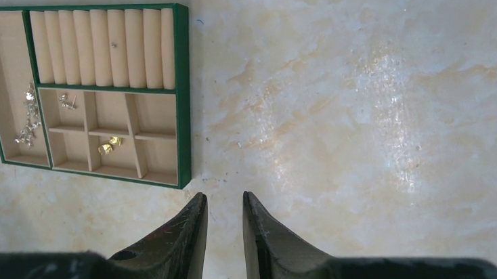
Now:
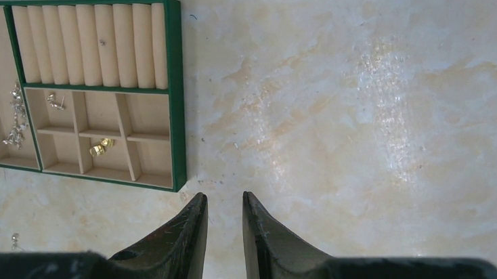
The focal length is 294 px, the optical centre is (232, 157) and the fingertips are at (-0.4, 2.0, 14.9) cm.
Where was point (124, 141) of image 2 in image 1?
[132, 139]
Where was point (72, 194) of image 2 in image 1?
[80, 192]
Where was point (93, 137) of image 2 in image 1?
[102, 135]
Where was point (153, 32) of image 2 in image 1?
[162, 36]
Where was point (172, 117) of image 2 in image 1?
[179, 116]
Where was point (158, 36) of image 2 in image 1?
[167, 39]
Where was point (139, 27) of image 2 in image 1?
[149, 31]
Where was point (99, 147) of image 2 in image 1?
[108, 145]
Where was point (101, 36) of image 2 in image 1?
[113, 39]
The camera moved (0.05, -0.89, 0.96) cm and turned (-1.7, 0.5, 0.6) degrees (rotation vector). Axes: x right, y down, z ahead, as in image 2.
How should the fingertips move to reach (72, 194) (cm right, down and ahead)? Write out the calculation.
Match in image 1: (80, 192)
Lens distortion: small
Corrected for the turn = (80, 192) rotated by (1.7, -0.5, -0.6) degrees = (78, 185)
Shift in y = 185 - 194 = -9 px, too small to triangulate
Depth ≈ 32.4 cm
Right of the camera ≈ -17.8 cm
Down from the camera ≈ 4.2 cm
From the fingertips = (right, down, depth) - fingertips = (-17.8, 4.2, 32.4) - (-0.4, 2.0, 14.9) = (-17.4, 2.2, 17.5) cm
Between the fingers? no
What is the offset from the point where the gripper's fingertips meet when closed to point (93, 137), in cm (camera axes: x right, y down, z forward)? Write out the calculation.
Match in image 1: (102, 135)
Lens distortion: small, but the point shifts too little to triangulate reliably
Depth ≈ 26.6 cm
Right of the camera = (x - centre x) × depth / focal length = (93 - 232) × 26.6 / 294 = -12.6 cm
Down from the camera = (y - centre y) × depth / focal length = (137 - 157) × 26.6 / 294 = -1.8 cm
From the fingertips = (right, down, depth) - fingertips = (-12.6, -1.8, 26.6) - (-0.4, 2.0, 14.9) = (-12.2, -3.8, 11.7) cm
Between the fingers? no
